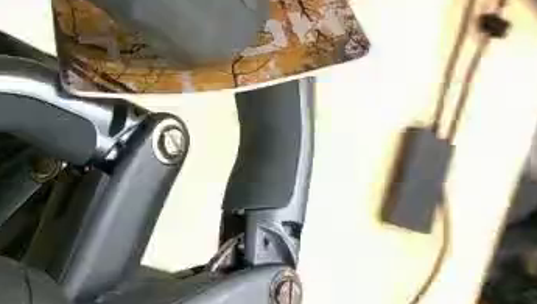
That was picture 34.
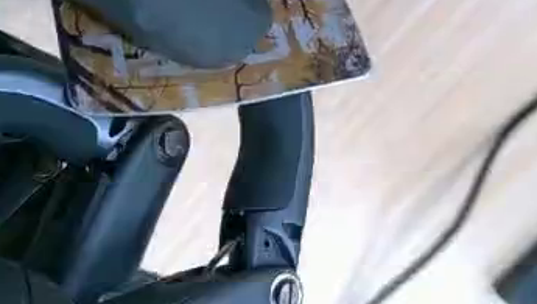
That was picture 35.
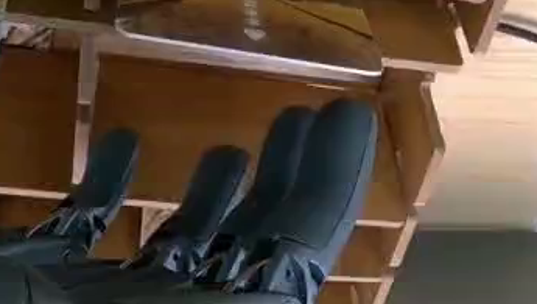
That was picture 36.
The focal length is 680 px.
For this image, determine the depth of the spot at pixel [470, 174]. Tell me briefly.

41.3 centimeters from the camera.

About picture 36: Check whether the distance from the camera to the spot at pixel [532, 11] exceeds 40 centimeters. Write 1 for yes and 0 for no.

0

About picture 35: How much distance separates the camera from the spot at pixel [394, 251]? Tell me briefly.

It's about 36.7 centimeters away.

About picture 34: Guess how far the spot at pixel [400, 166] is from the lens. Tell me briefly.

About 48.7 centimeters.

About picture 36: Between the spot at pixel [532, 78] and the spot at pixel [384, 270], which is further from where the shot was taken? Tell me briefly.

It's the spot at pixel [532, 78].

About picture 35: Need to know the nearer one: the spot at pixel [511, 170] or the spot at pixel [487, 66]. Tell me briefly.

Should be the spot at pixel [487, 66].

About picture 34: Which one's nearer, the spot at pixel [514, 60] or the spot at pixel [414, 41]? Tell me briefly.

the spot at pixel [414, 41]

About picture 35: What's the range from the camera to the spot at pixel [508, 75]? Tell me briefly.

30.6 centimeters or so.

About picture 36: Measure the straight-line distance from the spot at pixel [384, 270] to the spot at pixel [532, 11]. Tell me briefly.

14.3 centimeters

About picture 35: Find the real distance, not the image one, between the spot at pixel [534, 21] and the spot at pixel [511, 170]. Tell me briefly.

Around 9.9 centimeters, point to point.

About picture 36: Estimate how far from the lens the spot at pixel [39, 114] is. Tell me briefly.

I'd estimate 19.7 centimeters.

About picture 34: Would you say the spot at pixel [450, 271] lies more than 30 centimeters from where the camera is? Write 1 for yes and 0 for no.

1

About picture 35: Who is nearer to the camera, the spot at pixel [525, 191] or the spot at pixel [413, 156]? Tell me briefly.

The spot at pixel [413, 156], I think.

